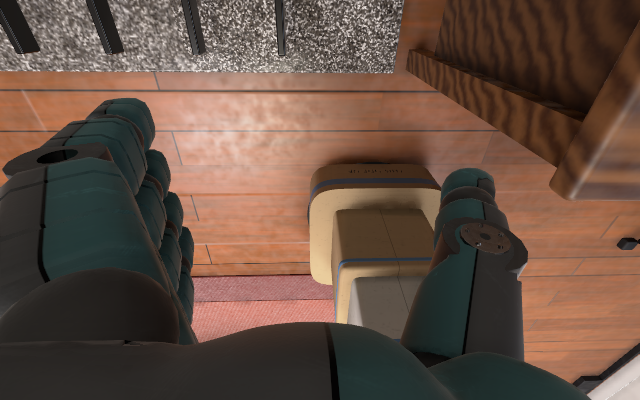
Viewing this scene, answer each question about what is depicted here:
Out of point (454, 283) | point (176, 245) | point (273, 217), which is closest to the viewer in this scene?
point (454, 283)

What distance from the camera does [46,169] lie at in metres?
0.07

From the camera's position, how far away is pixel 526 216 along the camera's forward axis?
1304mm

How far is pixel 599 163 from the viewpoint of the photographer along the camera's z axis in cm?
29.7

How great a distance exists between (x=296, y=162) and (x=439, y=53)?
598mm

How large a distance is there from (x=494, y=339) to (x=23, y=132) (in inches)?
57.95

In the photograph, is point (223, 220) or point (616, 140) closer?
point (616, 140)

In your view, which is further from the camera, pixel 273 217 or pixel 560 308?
pixel 560 308

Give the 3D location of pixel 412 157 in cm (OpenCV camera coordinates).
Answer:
(36.8, -16.9, 111.0)

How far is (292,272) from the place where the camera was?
1469mm

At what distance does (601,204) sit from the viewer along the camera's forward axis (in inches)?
50.33

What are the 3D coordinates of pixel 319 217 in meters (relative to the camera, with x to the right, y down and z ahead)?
(-0.002, 0.064, 1.015)

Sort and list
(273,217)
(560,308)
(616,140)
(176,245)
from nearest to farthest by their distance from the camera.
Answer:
1. (176,245)
2. (616,140)
3. (273,217)
4. (560,308)

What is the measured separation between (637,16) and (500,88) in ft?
0.57

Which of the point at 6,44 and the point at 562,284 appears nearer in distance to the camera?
the point at 6,44

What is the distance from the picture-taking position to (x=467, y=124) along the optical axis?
104.0 cm

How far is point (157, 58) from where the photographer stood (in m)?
0.87

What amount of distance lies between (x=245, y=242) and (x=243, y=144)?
1.658ft

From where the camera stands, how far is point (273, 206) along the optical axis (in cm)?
122.3

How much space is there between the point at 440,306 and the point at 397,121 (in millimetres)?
1019

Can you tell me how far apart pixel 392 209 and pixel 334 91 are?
458mm

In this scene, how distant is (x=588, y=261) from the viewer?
1498 millimetres

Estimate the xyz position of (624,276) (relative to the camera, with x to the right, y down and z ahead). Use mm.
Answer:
(1724, 433, 1581)
